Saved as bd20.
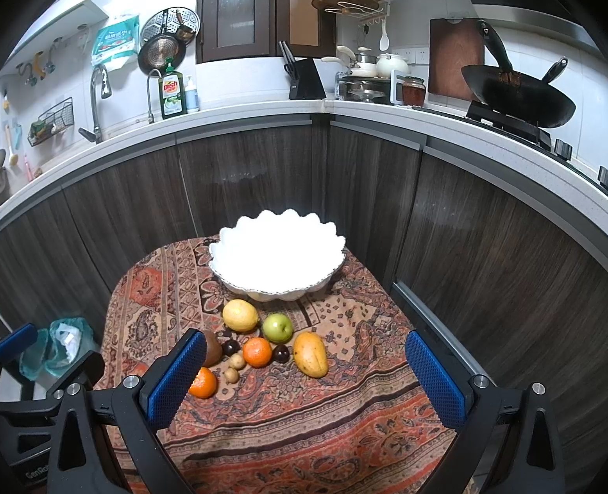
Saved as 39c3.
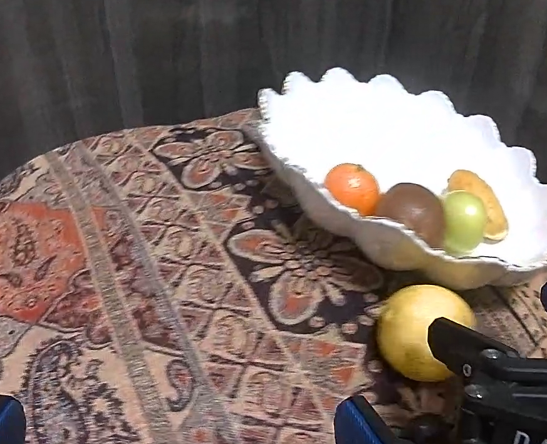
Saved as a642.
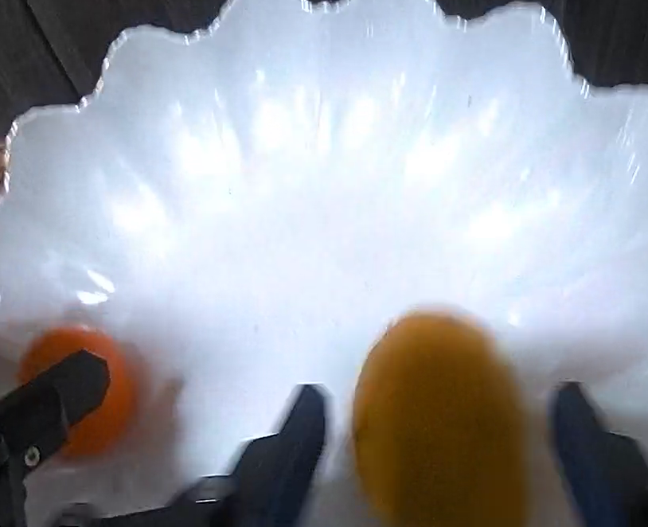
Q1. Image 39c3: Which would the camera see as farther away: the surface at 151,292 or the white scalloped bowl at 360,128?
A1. the white scalloped bowl at 360,128

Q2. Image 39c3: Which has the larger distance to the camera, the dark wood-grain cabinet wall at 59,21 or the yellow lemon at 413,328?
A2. the dark wood-grain cabinet wall

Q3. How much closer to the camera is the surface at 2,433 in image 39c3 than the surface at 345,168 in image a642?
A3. 132 mm

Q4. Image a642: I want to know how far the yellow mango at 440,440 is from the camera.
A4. 121 mm

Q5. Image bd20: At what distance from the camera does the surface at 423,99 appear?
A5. 776 mm

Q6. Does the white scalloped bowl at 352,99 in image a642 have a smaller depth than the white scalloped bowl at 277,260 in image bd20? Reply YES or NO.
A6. YES

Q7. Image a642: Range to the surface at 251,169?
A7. 213 mm

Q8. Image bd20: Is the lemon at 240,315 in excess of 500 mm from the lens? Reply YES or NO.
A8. NO

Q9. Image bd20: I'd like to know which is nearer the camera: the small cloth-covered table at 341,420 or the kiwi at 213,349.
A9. the small cloth-covered table

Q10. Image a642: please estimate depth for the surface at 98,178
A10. 207 mm

